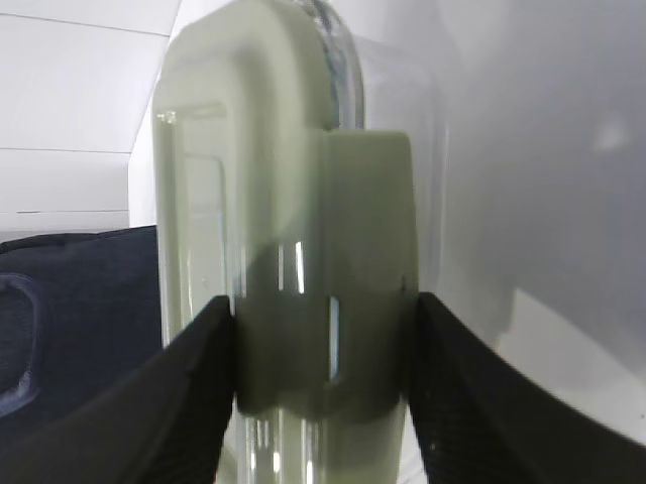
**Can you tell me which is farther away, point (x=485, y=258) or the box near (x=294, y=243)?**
Point (x=485, y=258)

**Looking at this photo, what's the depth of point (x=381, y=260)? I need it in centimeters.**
Around 9.9 centimeters

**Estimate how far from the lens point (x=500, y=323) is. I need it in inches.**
Around 5.4 inches

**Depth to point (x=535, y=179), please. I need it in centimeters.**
Around 12.5 centimeters

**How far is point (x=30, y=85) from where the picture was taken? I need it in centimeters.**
Around 64.9 centimeters

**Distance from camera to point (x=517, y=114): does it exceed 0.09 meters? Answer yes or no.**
Yes

